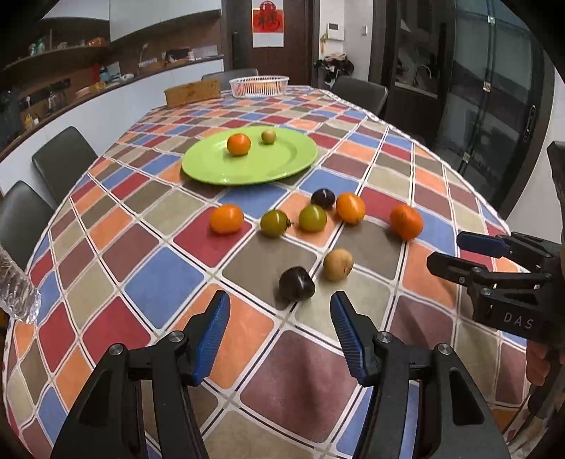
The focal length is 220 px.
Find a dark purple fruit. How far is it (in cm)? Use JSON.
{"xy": [297, 286], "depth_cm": 15.9}
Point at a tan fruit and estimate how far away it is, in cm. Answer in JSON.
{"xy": [338, 262], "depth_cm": 17.0}
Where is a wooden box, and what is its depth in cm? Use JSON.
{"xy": [204, 90], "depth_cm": 74.5}
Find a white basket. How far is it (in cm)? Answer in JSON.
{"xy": [250, 87], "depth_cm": 70.4}
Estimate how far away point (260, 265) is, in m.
0.195
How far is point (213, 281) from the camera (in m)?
0.183
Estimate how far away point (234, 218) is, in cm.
20.9
